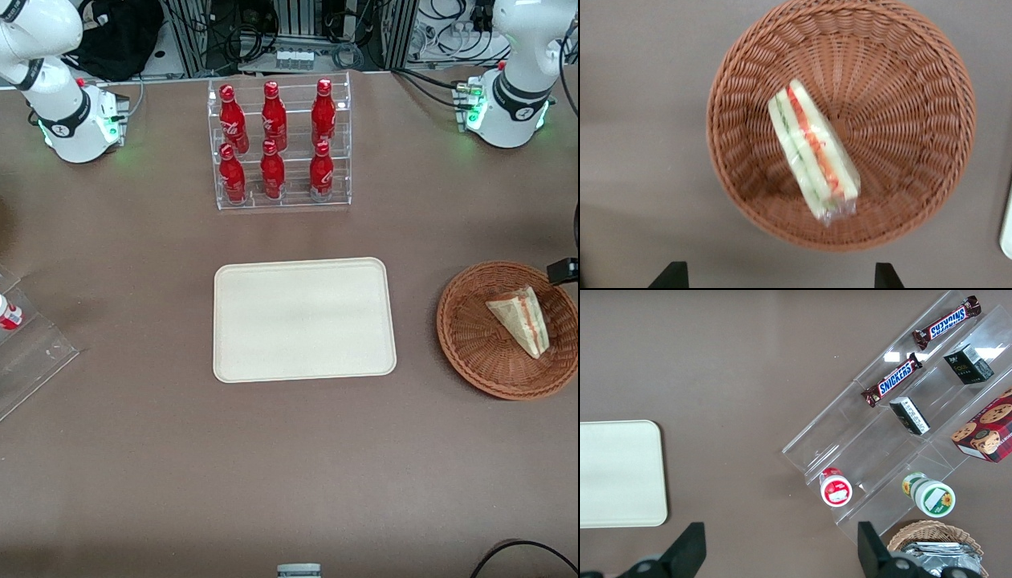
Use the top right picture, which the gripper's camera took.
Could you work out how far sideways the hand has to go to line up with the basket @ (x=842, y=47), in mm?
Right by 52 millimeters
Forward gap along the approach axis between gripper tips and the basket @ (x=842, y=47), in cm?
21.7 centimeters
